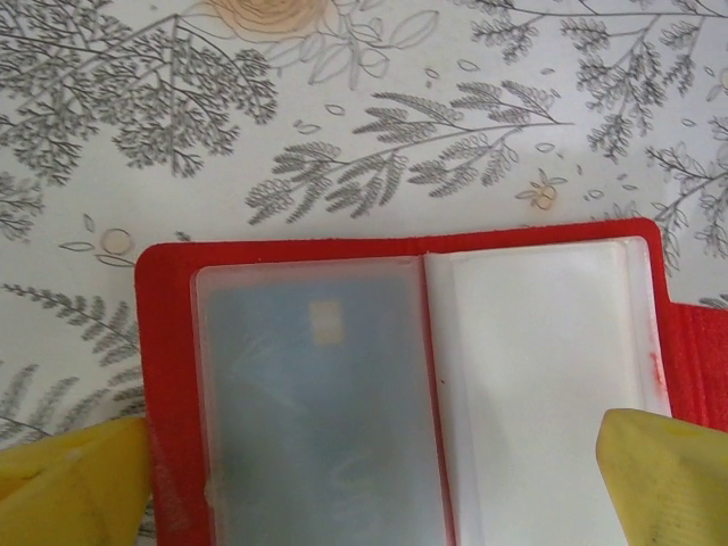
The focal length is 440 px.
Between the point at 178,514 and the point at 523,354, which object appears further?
the point at 523,354

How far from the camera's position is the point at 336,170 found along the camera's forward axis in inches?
5.19

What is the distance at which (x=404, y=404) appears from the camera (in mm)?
122

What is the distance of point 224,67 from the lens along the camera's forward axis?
0.421 feet

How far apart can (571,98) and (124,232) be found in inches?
5.82

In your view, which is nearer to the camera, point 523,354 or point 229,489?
point 229,489

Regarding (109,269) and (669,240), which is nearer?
(109,269)

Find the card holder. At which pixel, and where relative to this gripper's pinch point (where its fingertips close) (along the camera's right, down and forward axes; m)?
(171, 341), offset (-0.051, -0.017, 0.018)

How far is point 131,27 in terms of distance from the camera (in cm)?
12.4

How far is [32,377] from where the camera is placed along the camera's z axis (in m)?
0.11

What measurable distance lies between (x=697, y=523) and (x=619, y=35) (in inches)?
6.27

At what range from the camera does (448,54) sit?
14.4 cm

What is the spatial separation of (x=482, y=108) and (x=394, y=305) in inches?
2.85

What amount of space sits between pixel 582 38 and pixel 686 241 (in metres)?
0.08

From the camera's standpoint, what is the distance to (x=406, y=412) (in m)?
0.12

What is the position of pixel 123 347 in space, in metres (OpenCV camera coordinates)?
(-0.064, 0.019, 0.115)

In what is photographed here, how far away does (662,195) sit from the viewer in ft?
0.51

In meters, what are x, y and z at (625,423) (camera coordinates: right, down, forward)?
(0.049, 0.029, 0.084)
